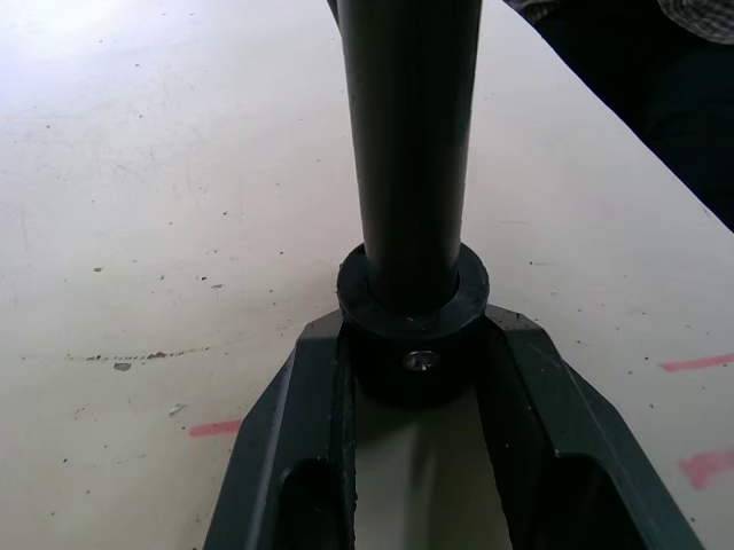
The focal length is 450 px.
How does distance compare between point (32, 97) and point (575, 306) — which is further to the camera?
point (32, 97)

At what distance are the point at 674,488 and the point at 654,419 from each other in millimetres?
13

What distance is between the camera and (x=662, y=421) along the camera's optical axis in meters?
0.089

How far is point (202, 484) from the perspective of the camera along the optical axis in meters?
0.087

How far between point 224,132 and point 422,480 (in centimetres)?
15.0

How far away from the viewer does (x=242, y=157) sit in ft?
0.540

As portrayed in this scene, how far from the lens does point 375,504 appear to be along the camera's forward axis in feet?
0.277

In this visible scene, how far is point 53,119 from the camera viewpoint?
0.193 m

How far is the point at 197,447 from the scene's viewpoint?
92mm

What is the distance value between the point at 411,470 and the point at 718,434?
0.061m

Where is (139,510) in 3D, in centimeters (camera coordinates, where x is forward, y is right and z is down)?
(8.5, -4.4, 4.5)

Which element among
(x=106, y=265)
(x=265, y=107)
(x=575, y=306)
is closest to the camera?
(x=575, y=306)

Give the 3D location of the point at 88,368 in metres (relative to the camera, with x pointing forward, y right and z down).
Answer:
(0.108, -0.068, 0.023)

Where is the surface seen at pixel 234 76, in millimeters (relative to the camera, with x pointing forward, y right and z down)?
(211, -63, -94)

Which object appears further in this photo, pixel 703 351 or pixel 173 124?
pixel 173 124

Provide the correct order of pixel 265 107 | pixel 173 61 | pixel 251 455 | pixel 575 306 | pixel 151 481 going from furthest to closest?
pixel 173 61 > pixel 265 107 > pixel 575 306 > pixel 151 481 > pixel 251 455

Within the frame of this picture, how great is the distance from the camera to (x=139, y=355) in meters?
0.109

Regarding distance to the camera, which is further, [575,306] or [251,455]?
[575,306]

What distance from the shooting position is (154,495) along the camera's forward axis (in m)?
0.086

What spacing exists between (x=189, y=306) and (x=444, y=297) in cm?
7.3

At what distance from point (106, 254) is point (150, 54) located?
0.509ft

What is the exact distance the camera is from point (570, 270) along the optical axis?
11.7cm

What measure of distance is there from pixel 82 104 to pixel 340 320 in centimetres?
19.0
